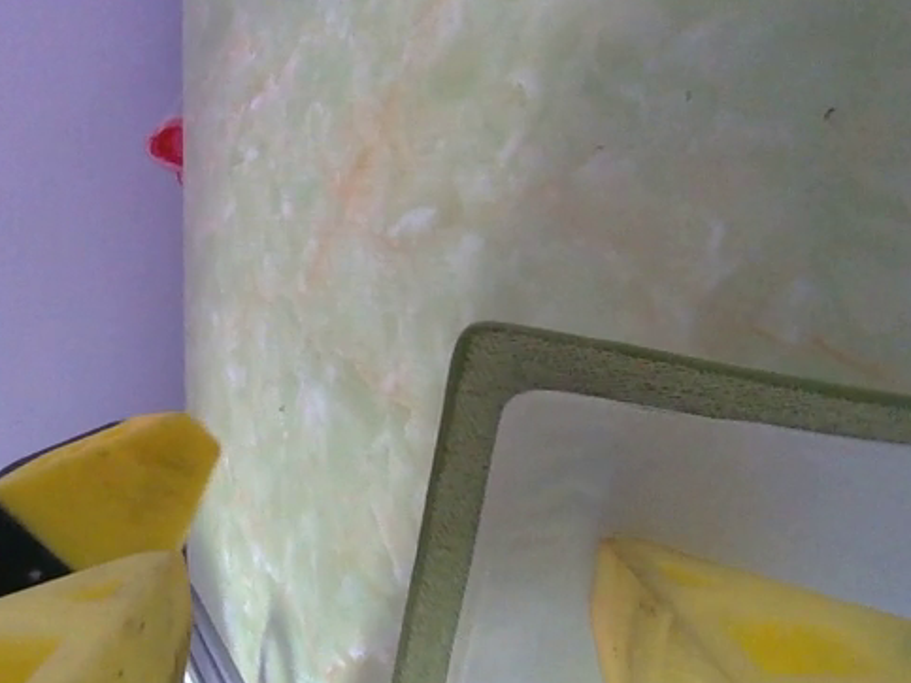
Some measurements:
Quick one: in the hand's frame, is the card holder near (x=674, y=444) up or down from the tool line, and how far? Answer: 1.5 cm up.
By how much should the gripper move forward to bring its tips level with the card holder near (x=674, y=444)? Answer: 0.8 cm.
lateral delta fingertips to the card holder near (x=674, y=444) Answer: 3.6 cm to the right.
